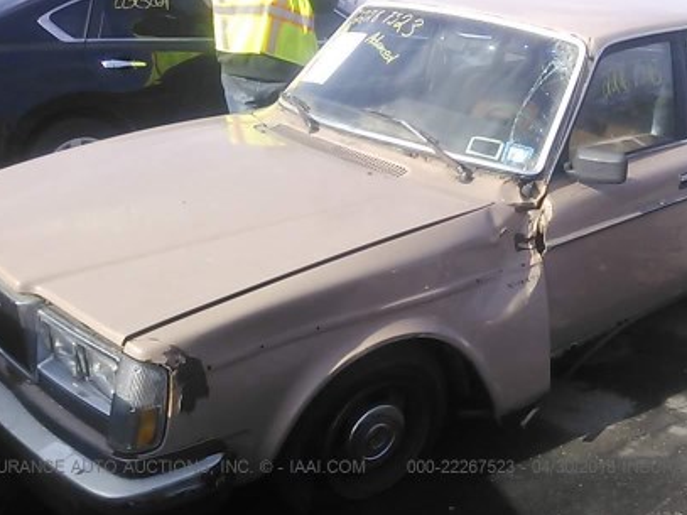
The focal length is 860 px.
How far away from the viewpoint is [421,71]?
11.7 feet

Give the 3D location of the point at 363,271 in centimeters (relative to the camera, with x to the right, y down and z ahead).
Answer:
(6, 4, 257)

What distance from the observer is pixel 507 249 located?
2.93 meters

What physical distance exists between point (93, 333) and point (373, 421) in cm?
98

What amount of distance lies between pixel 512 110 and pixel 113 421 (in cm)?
185

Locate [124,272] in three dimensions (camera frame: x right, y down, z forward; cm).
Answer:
(-63, 4, 251)

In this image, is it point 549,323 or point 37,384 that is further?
point 549,323

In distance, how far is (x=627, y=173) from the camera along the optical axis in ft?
10.2

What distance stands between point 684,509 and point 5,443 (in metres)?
2.31

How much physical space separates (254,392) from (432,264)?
0.72 metres

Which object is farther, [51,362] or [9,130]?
[9,130]

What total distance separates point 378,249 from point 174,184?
903mm

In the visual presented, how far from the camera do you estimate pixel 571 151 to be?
316cm

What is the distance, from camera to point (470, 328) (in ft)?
9.38

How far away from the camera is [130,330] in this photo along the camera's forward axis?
225 cm

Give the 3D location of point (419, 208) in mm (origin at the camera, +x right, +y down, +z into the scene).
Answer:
(256, -165, 2888)

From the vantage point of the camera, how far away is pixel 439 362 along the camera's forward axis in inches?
117

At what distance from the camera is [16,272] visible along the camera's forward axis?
8.47 ft

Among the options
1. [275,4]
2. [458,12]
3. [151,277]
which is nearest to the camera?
[151,277]

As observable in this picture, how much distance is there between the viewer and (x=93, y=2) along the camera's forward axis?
578 centimetres

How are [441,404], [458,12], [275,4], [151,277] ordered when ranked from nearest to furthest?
[151,277] < [441,404] < [458,12] < [275,4]

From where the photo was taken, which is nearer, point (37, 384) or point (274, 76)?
point (37, 384)

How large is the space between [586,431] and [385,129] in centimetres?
150
